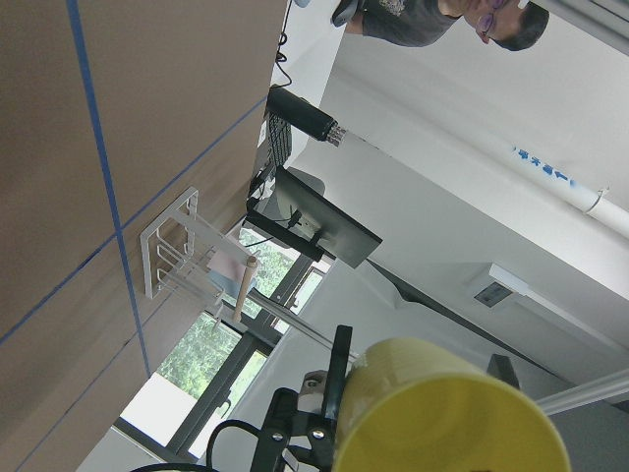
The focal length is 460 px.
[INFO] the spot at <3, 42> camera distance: 331 mm.
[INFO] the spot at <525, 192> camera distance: 2569 mm.
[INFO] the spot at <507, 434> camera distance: 186 mm.
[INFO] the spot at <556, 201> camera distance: 2587 mm.
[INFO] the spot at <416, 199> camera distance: 2601 mm.
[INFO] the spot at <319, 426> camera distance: 246 mm.
